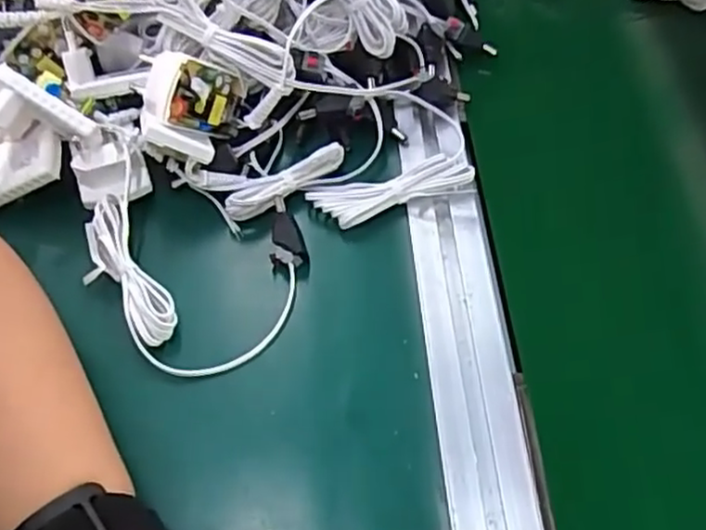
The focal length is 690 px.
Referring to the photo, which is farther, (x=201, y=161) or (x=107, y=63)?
(x=107, y=63)

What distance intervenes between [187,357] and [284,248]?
7.5 centimetres

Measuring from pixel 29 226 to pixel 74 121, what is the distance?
75 millimetres

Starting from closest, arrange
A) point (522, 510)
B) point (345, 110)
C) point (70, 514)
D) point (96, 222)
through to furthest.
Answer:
1. point (70, 514)
2. point (522, 510)
3. point (96, 222)
4. point (345, 110)

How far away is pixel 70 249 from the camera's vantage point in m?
0.38

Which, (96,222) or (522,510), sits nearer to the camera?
(522,510)

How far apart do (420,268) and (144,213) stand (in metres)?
0.16

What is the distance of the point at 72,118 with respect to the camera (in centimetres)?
35.2

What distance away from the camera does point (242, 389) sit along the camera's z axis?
1.118 ft

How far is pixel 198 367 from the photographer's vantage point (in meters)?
0.34

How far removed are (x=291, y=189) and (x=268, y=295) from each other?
62 mm

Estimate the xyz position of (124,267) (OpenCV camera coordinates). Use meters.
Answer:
(-0.119, 0.001, 0.357)

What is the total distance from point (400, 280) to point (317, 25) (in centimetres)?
17.5

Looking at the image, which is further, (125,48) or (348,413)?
(125,48)

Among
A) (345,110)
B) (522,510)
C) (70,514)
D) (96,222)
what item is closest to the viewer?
(70,514)

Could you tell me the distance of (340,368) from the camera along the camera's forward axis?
0.35 m

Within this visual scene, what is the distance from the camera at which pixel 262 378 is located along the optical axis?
34.4 centimetres

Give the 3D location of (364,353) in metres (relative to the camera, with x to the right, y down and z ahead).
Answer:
(0.006, 0.045, 0.349)

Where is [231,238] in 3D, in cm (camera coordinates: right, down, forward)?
(-7.0, -1.5, 39.3)

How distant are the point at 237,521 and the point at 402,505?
7.5 cm

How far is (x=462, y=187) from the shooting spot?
1.291ft

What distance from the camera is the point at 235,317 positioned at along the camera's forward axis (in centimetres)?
36.3

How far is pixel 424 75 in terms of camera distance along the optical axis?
421mm
